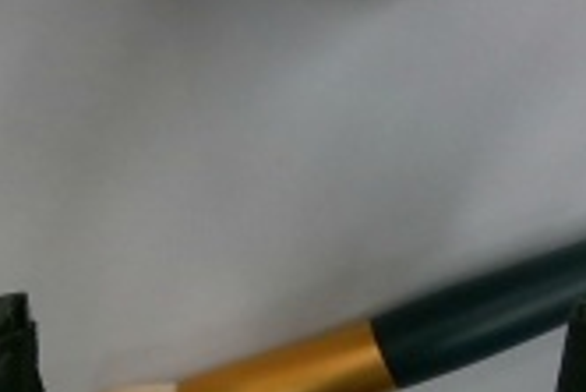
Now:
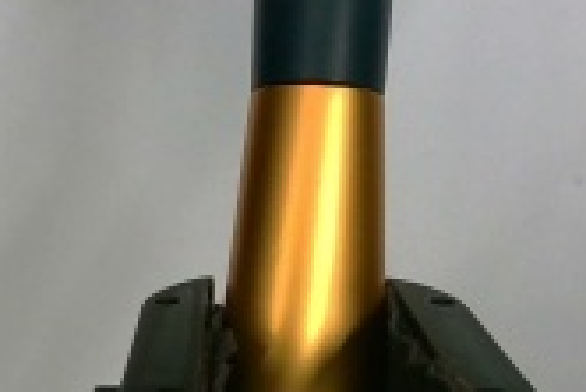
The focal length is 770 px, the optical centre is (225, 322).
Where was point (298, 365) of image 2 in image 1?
moved
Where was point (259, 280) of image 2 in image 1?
moved
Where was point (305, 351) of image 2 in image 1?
moved
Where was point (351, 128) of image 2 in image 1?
moved
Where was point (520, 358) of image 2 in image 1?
out of view
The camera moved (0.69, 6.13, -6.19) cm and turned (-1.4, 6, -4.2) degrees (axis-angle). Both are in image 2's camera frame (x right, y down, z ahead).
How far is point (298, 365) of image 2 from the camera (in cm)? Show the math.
Same point in image 1: it moved, so can't triangulate
Depth by eye ≈ 9.7 cm
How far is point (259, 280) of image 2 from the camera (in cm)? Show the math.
Same point in image 1: it moved, so can't triangulate
Depth by eye ≈ 9.9 cm
